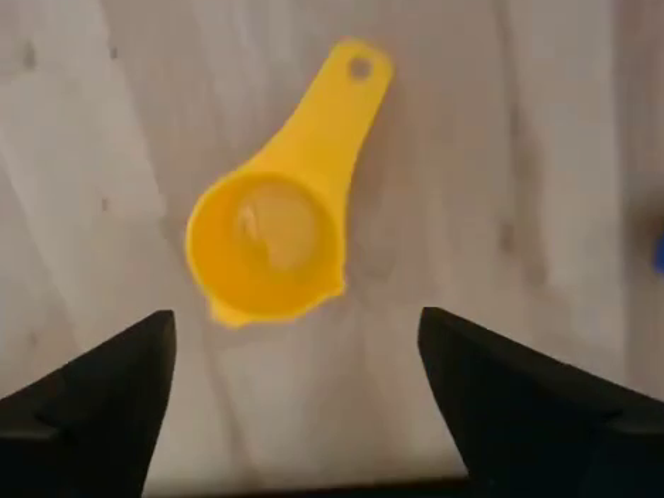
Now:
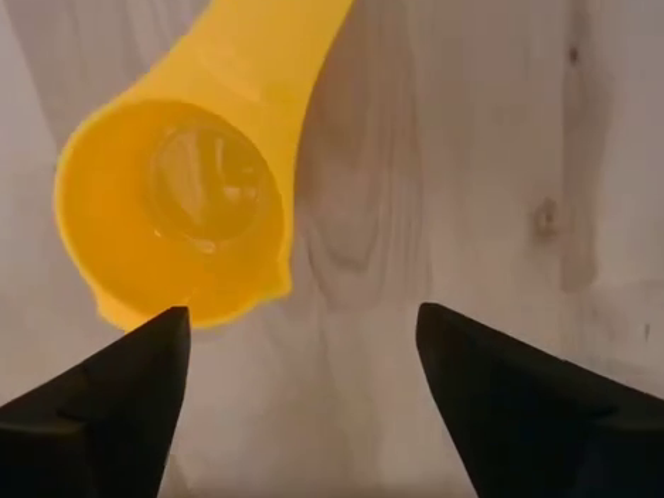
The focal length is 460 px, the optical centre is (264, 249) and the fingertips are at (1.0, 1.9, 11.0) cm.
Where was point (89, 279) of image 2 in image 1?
[208, 292]
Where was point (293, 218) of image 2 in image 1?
[345, 244]
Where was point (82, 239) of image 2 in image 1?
[204, 265]
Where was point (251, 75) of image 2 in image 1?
[317, 157]
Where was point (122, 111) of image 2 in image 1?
[235, 182]
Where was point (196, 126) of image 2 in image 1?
[275, 190]
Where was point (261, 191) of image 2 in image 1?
[319, 230]
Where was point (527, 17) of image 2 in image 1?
[483, 111]
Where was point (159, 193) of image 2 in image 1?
[247, 233]
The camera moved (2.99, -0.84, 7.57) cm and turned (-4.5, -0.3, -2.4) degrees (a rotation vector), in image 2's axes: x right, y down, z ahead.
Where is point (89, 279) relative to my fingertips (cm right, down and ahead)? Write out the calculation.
In image 1: (208, 292)
Lens distortion: small
Without the rotation = (208, 292) rotated by (4.5, 0.3, 2.4) degrees = (210, 253)
Disparity in x = 210 - 89 = 121 px
Pixels from centre = 210 - 264 = -54 px
Depth = (focal length * move right - pixels from centre * move ahead) / disparity = (460 * 2.99 - (-54) * 7.57) / 121 = (1375.4 - (-408.78)) / 121 = 1784.18 / 121 = 14.7 cm
Right of the camera = (x - centre x) * depth / focal length = (89 - 264) * 14.7 / 460 = -5.6 cm
Down from the camera = (y - centre y) * depth / focal length = (279 - 249) * 14.7 / 460 = 1.0 cm
From the fingertips = (right, down, depth) - fingertips = (-5.6, 1.0, 14.7) - (1.0, 1.9, 11.0) = (-6.6, -0.9, 3.7) cm
Between the fingers? no
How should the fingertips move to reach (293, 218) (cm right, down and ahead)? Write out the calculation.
In image 1: (345, 244)
Lens distortion: small
Without the rotation = (345, 244) rotated by (4.5, 0.3, 2.4) degrees = (349, 211)
Disparity in x = 349 - 293 = 56 px
Pixels from centre = 349 - 264 = 85 px
Depth = (focal length * move right - pixels from centre * move ahead) / disparity = (460 * 2.99 - 85 * 7.57) / 56 = (1375.4 - 643.45) / 56 = 731.95 / 56 = 13.1 cm
Right of the camera = (x - centre x) * depth / focal length = (293 - 264) * 13.1 / 460 = 0.8 cm
Down from the camera = (y - centre y) * depth / focal length = (218 - 249) * 13.1 / 460 = -0.9 cm
From the fingertips = (right, down, depth) - fingertips = (0.8, -0.9, 13.1) - (1.0, 1.9, 11.0) = (-0.2, -2.8, 2.1) cm
Between the fingers? no
